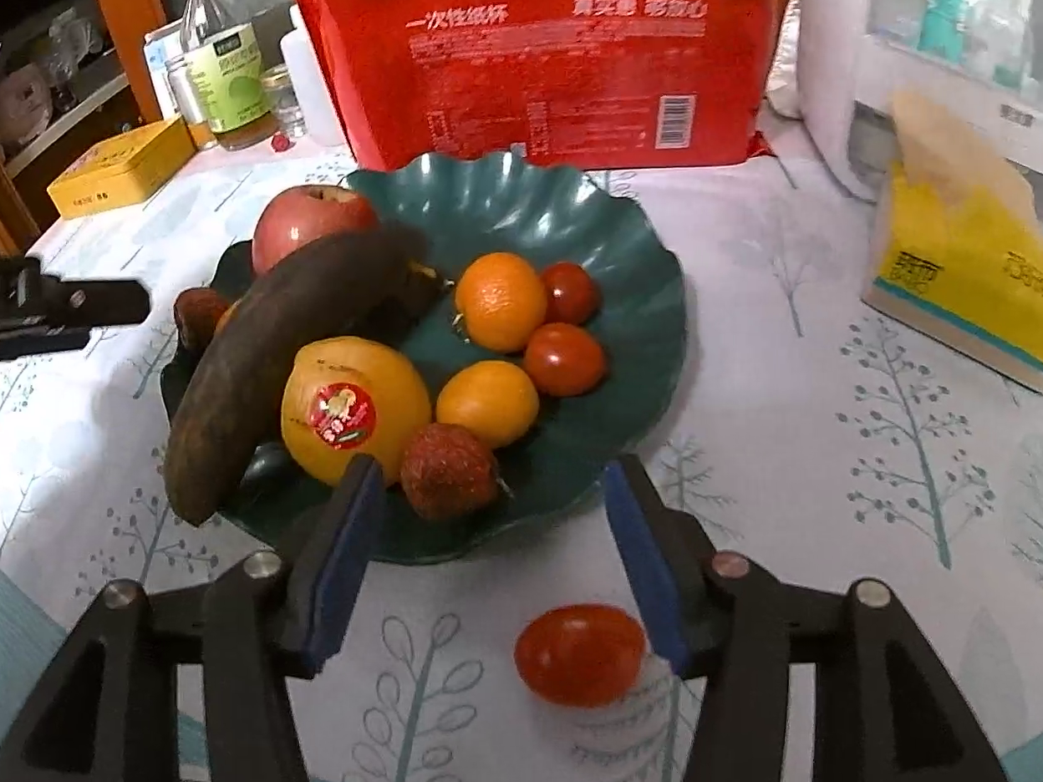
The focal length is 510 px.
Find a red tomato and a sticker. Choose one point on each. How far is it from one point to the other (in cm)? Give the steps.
Red tomato: pixel (577, 656), depth: about 11.5 cm
Sticker: pixel (341, 414), depth: about 15.0 cm
Offset in the image plane: about 9.2 cm
Depth offset = 15.0 - 11.5 = 3.5 cm
Distance = sqrt(offset in the image plane^2 + depth offset^2) = sqrt(9.2^2 + 3.5^2) = 9.8 cm
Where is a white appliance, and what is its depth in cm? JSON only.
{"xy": [879, 26], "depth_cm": 18.9}
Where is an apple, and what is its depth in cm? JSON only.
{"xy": [299, 215], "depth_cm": 21.6}
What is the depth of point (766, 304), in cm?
22.5
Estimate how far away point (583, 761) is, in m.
0.11
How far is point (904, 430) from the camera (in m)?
0.17
